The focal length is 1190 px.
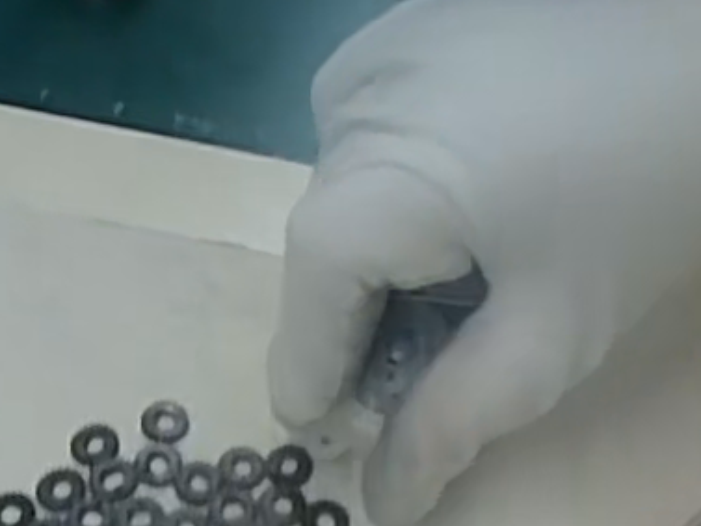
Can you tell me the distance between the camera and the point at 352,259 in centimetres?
22.7

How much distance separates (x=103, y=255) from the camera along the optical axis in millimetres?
309

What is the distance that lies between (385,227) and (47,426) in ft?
0.328

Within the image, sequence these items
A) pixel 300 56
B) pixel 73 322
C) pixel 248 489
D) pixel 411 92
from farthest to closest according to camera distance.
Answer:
pixel 300 56 → pixel 73 322 → pixel 248 489 → pixel 411 92

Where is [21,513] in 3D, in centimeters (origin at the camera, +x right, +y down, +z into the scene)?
(-7.1, 5.4, 25.8)

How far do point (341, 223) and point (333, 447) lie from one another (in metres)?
0.062

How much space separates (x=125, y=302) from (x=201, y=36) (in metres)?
0.109

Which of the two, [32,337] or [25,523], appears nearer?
[25,523]

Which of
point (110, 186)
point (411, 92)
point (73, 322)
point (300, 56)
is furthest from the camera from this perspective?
point (300, 56)

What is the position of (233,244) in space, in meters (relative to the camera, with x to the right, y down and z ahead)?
(-0.031, -0.005, 0.311)

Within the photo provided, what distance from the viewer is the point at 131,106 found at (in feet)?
1.128

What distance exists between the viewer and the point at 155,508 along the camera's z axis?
262 millimetres

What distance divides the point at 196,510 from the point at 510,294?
0.085 metres

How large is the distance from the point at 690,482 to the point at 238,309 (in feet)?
0.377

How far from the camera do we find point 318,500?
26.5 centimetres

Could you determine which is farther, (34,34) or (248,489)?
(34,34)

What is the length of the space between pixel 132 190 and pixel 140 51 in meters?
0.060

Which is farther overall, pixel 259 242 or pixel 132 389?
pixel 259 242

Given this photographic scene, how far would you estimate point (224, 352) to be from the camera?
28.8 centimetres

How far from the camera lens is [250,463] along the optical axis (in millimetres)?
270

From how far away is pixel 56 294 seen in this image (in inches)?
11.86

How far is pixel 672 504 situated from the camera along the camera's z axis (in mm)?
267

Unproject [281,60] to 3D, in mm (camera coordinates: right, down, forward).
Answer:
(-21, -62, 364)
